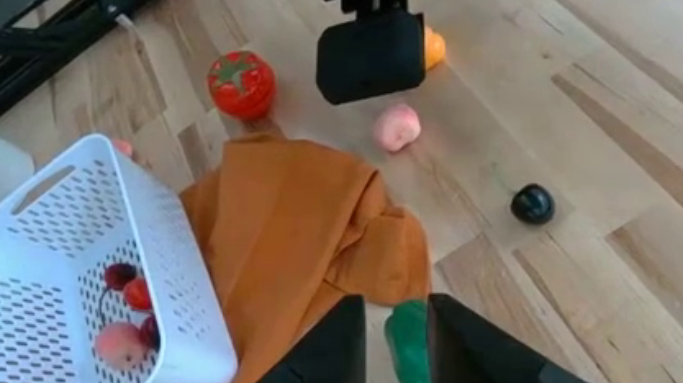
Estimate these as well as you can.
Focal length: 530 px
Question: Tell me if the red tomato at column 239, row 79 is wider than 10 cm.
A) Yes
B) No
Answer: B

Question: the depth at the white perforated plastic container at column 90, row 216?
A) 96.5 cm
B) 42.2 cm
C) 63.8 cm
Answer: B

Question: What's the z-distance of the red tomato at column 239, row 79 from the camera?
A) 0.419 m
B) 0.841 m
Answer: A

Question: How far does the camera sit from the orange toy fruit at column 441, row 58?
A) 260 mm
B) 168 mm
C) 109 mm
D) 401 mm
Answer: D

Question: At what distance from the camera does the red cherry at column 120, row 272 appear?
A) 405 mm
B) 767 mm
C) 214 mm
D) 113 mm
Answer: A

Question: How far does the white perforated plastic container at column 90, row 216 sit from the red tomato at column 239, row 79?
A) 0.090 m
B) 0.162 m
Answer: B

